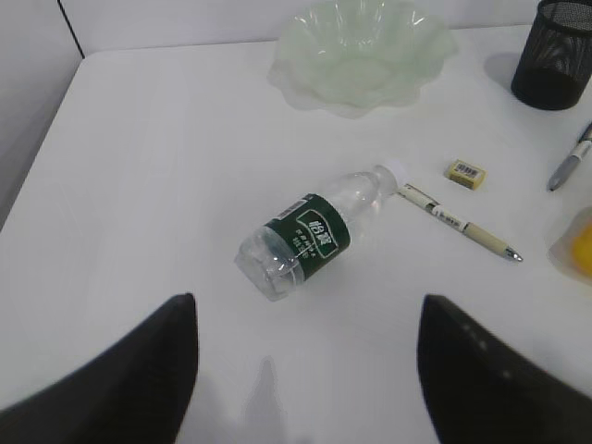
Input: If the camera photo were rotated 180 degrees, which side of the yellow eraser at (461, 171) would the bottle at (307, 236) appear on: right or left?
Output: Right
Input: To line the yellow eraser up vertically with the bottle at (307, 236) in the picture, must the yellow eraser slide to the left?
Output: Yes
